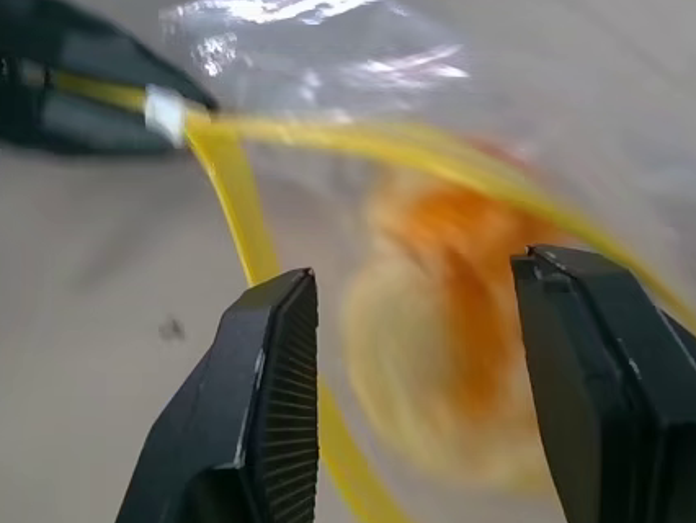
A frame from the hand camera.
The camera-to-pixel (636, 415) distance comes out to 0.063 m.
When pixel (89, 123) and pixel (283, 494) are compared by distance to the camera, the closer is pixel (283, 494).
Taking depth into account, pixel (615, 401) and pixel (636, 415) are 0.002 m apart.
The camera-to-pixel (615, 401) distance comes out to 0.064 m.
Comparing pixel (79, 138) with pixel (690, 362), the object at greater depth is pixel (79, 138).
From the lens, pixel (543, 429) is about 0.083 m away.
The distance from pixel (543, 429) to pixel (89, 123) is 0.156 m.
